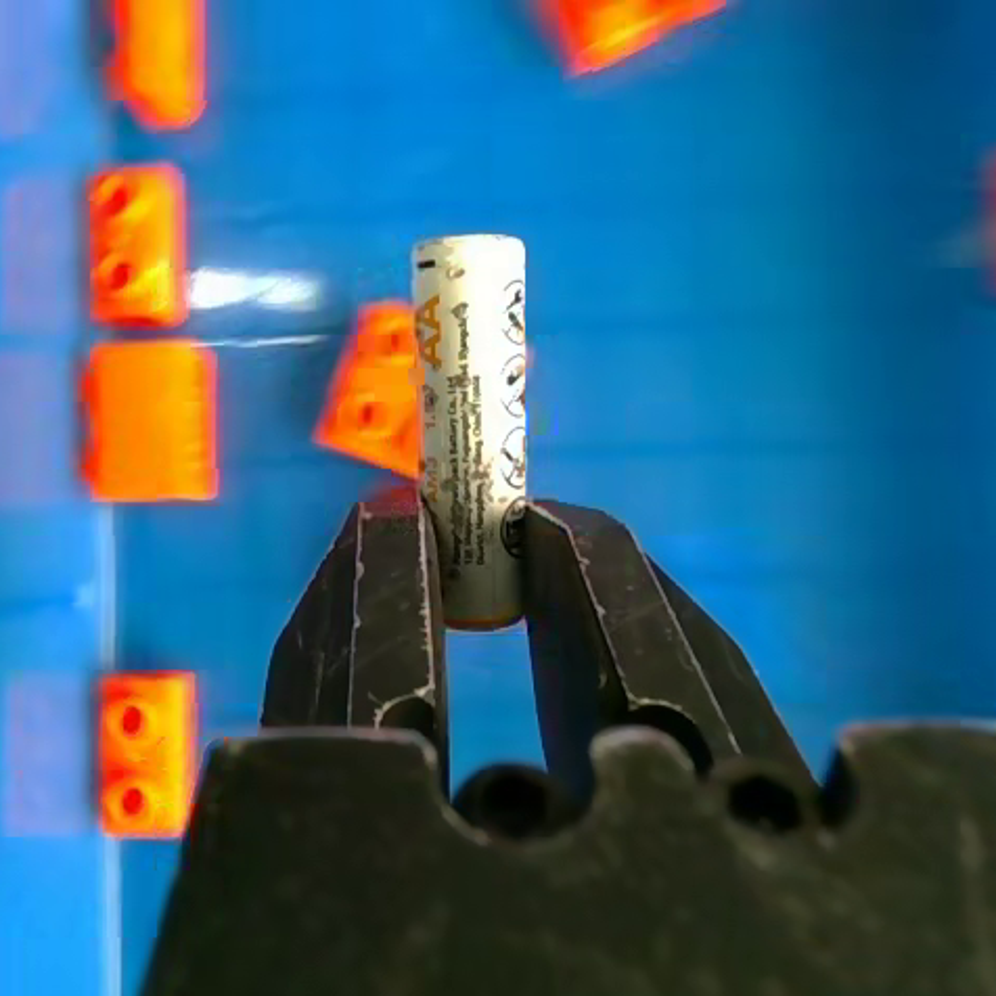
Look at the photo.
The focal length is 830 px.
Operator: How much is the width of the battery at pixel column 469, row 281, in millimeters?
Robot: 14 mm
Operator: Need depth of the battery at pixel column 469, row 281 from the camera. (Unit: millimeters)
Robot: 105 mm
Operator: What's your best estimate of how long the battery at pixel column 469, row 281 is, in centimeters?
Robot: 5 cm
